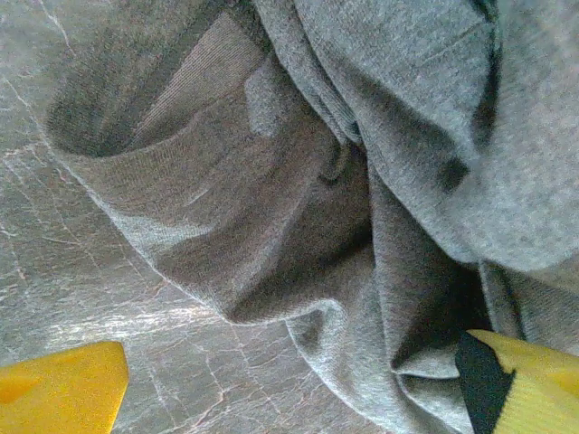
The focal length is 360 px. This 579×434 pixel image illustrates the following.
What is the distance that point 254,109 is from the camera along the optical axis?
117 millimetres

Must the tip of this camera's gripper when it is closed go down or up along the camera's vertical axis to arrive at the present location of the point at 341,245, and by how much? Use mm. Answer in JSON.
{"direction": "up", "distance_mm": 24}

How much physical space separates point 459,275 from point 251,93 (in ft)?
0.30

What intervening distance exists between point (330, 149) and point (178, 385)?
11.0 cm

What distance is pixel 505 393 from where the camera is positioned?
73mm

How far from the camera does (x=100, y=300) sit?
0.12 meters

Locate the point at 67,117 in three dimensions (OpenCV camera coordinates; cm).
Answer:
(-6.0, -2.8, 9.8)

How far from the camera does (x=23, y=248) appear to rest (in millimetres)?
104

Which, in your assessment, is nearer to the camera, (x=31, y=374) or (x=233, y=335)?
(x=31, y=374)

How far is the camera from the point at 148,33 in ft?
0.33

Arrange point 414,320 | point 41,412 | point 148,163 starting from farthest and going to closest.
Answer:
point 414,320
point 148,163
point 41,412

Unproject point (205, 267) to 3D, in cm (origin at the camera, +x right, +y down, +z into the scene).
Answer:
(-2.6, 1.6, 11.6)

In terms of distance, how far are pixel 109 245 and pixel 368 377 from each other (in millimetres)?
106

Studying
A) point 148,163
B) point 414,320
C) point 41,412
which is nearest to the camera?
point 41,412

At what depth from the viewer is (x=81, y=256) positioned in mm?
111

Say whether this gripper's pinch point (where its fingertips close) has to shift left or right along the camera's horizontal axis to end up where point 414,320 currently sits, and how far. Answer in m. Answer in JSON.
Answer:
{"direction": "right", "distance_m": 0.043}

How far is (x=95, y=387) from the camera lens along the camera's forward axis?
8.1cm

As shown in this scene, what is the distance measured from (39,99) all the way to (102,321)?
0.07m

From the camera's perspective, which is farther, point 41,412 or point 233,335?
point 233,335

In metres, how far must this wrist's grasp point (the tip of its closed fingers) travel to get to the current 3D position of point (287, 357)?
0.07

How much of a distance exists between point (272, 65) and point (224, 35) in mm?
17

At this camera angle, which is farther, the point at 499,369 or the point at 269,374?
the point at 269,374

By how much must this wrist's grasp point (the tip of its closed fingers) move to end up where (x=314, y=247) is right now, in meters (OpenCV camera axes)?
(0.010, -0.024, 0.037)

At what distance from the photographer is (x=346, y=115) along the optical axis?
0.355 ft

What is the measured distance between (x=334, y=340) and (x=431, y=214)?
2.36 inches

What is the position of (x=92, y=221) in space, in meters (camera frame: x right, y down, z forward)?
(-0.059, 0.001, 0.109)

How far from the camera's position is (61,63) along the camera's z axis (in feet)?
0.31
